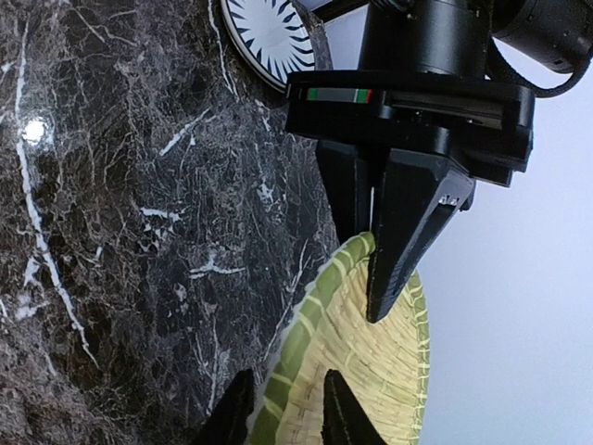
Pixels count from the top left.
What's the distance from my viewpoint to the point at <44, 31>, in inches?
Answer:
The depth is 6.8 in.
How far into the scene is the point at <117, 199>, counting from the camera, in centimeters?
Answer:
22.8 cm or so.
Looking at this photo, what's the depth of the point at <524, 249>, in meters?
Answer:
About 0.411 m from the camera.
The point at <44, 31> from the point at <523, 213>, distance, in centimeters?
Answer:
My estimate is 64.2 cm.
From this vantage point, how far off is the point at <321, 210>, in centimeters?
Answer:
About 46.4 cm.
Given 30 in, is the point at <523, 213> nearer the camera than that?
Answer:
Yes.
